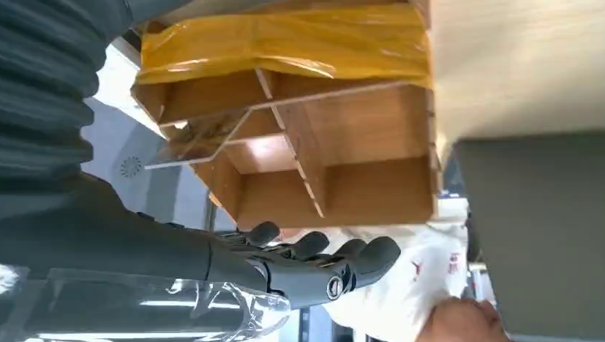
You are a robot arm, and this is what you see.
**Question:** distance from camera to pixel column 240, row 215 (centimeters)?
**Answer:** 33.5 centimeters.

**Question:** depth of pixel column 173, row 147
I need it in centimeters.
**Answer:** 20.6 centimeters.

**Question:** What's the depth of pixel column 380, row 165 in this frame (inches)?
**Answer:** 11.5 inches.

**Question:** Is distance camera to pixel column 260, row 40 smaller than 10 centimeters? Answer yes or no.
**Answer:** No.

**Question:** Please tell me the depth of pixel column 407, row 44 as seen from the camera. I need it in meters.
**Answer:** 0.183 meters.

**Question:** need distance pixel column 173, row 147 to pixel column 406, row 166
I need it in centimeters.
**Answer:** 19.5 centimeters.

